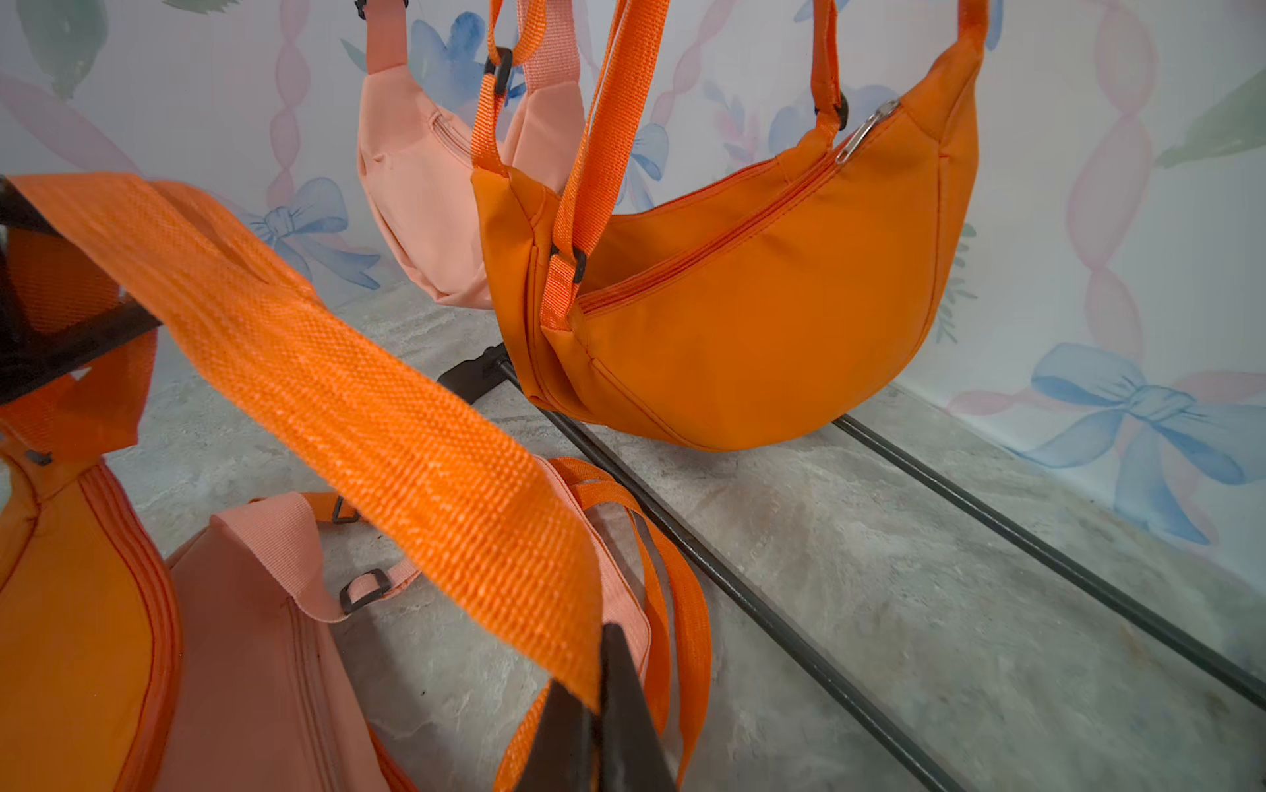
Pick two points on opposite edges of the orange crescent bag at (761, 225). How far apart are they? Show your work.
Physical size ~ 28.3 cm
Edge pixels: (481, 225), (962, 225)
Size in pixels = 962 - 481 = 481 px
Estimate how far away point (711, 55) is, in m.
0.466
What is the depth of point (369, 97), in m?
0.377
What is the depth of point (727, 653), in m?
0.298
